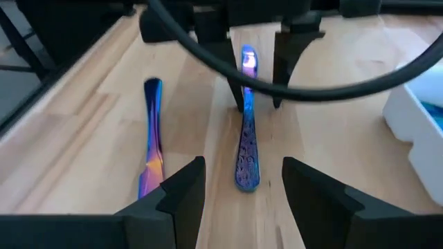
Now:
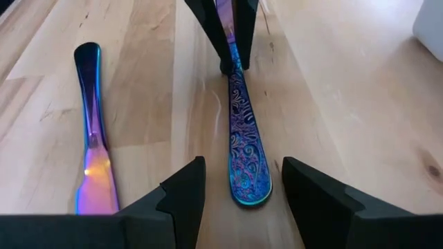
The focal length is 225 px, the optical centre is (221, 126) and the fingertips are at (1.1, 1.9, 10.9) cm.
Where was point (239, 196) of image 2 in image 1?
[240, 184]
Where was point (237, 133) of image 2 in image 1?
[244, 148]
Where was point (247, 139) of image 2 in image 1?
[250, 153]
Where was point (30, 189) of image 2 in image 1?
[109, 168]
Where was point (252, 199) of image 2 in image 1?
[248, 187]
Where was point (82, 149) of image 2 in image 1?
[145, 148]
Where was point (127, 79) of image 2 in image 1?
[178, 107]
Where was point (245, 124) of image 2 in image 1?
[250, 144]
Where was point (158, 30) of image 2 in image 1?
[203, 76]
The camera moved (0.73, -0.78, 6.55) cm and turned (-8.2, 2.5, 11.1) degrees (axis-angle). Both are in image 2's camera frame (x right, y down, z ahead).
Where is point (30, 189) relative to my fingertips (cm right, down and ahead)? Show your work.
Same point in image 1: (109, 168)
Lens distortion: small
Corrected for the turn = (109, 168) rotated by (8.2, -2.5, -11.1) degrees = (106, 158)
Parallax in x = 106 - 30 = 76 px
Pixels from centre = 106 - 221 = -115 px
Depth = (focal length * move right - pixels from centre * move ahead) / parallax = (225 * 0.73 - (-115) * 6.55) / 76 = (164.25 - (-753.25)) / 76 = 917.5 / 76 = 12.1 cm
Right of the camera ≈ -10.4 cm
Down from the camera ≈ 3.5 cm
From the fingertips = (right, down, depth) - fingertips = (-10.4, 3.5, 12.1) - (1.1, 1.9, 10.9) = (-11.5, 1.6, 1.2) cm
If I closed now, would that point be between the fingertips? no
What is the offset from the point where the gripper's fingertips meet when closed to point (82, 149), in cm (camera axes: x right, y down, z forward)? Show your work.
Same point in image 1: (145, 148)
Lens distortion: small
Corrected for the turn = (145, 148) rotated by (8.2, -2.5, -11.1) degrees = (137, 131)
Parallax in x = 137 - 82 = 55 px
Pixels from centre = 137 - 221 = -84 px
Depth = (focal length * move right - pixels from centre * move ahead) / parallax = (225 * 0.73 - (-84) * 6.55) / 55 = (164.25 - (-550.2)) / 55 = 714.45 / 55 = 13.0 cm
Right of the camera = (x - centre x) * depth / focal length = (82 - 221) * 13.0 / 225 = -8.0 cm
Down from the camera = (y - centre y) * depth / focal length = (149 - 126) * 13.0 / 225 = 1.3 cm
From the fingertips = (right, down, depth) - fingertips = (-8.0, 1.3, 13.0) - (1.1, 1.9, 10.9) = (-9.1, -0.6, 2.1) cm
If I closed now, would that point be between the fingertips? no
